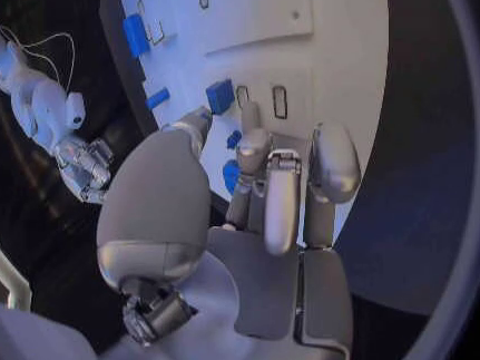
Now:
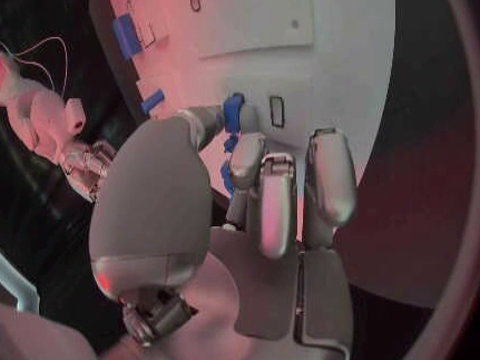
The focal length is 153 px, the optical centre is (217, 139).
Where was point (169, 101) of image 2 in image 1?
[174, 99]
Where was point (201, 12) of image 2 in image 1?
[208, 9]
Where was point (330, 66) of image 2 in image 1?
[329, 54]
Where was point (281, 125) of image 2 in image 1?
[284, 116]
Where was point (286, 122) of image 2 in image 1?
[289, 113]
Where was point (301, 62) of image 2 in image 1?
[302, 53]
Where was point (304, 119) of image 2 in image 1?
[306, 110]
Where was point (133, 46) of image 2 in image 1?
[141, 44]
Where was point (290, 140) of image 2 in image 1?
[293, 133]
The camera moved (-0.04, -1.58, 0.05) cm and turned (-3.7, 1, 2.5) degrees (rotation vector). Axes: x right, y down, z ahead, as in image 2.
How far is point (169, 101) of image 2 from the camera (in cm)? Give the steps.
In image 1: (174, 99)
Lens distortion: too large to triangulate
Estimated depth: about 24.9 cm
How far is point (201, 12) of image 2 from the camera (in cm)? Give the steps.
In image 1: (208, 9)
Lens distortion: too large to triangulate
Estimated depth: about 11.5 cm
